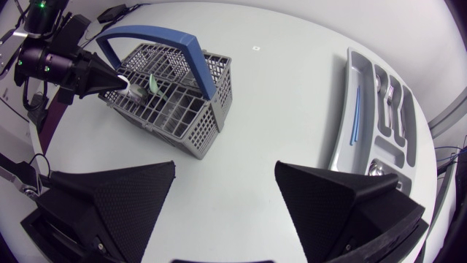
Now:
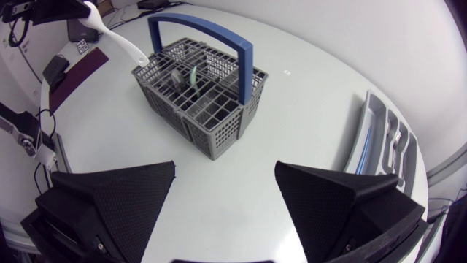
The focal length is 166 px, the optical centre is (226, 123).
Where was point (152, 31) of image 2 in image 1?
[105, 50]
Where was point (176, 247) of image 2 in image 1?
[187, 252]
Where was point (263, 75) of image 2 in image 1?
[226, 60]
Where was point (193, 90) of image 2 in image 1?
[157, 98]
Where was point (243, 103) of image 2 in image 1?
[208, 98]
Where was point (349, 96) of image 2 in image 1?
[329, 57]
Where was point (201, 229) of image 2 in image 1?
[206, 230]
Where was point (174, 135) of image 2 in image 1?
[157, 144]
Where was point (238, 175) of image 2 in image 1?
[228, 169]
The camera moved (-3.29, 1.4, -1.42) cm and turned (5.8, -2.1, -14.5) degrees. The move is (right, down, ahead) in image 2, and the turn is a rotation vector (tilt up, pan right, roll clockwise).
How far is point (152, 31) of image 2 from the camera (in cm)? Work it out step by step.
Match in image 1: (105, 50)
Lens distortion: too large to triangulate
Depth by eye ≈ 25.2 cm
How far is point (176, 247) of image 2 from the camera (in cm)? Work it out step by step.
Match in image 1: (187, 252)
Lens distortion: too large to triangulate
Depth by eye ≈ 22.1 cm
